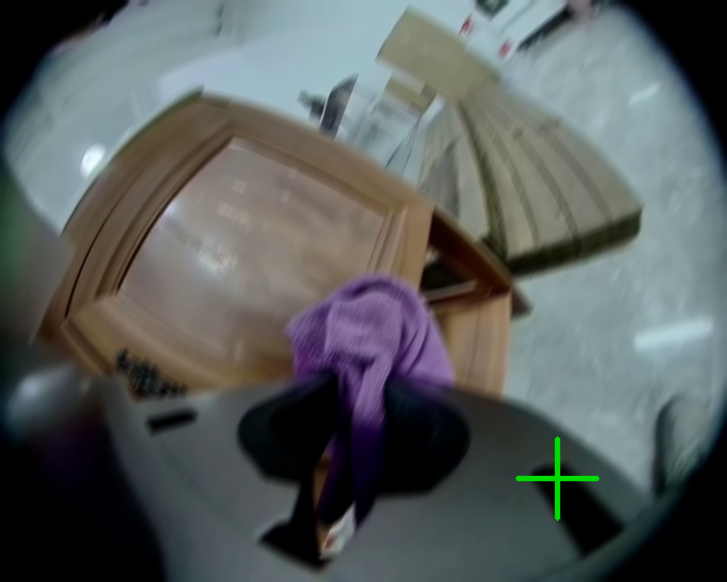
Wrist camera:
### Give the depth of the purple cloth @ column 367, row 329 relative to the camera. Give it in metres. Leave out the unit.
0.094

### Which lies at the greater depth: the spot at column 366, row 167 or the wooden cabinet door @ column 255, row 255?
spot at column 366, row 167

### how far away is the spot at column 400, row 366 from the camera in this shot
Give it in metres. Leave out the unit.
0.099

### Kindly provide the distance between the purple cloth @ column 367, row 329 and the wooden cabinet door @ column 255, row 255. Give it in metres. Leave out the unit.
0.093

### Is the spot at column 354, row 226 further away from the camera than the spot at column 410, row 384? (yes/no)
Yes.

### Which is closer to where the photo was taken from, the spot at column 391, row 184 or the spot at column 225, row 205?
spot at column 225, row 205

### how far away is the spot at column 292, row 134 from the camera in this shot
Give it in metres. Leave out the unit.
0.133

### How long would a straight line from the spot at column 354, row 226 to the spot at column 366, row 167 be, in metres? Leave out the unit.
0.072

